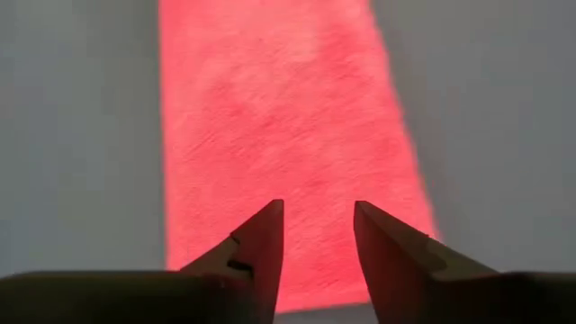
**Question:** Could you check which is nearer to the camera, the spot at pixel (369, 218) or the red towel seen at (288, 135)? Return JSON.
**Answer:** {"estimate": "spot at pixel (369, 218)"}

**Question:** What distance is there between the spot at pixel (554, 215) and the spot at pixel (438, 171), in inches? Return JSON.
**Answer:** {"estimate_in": 2.4}

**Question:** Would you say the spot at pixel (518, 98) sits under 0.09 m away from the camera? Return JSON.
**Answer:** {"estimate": false}

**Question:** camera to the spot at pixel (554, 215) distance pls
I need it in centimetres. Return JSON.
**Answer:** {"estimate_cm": 15.4}

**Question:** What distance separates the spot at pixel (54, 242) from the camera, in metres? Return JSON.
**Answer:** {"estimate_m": 0.222}

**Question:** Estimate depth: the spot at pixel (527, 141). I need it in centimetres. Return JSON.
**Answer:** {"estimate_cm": 17.0}

